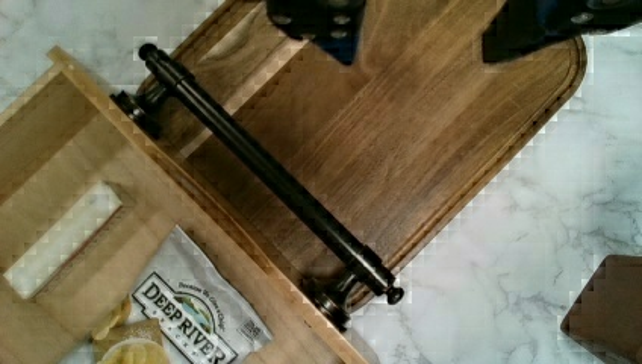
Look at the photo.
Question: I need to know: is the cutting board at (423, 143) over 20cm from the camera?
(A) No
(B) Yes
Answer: B

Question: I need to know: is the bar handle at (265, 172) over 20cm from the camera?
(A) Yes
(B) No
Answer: A

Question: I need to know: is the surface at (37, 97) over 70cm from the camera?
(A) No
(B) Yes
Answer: A

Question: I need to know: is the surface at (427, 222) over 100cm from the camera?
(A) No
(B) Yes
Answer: A

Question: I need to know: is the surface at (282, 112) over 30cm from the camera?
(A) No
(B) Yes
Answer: B

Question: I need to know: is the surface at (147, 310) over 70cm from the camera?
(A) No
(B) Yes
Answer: A

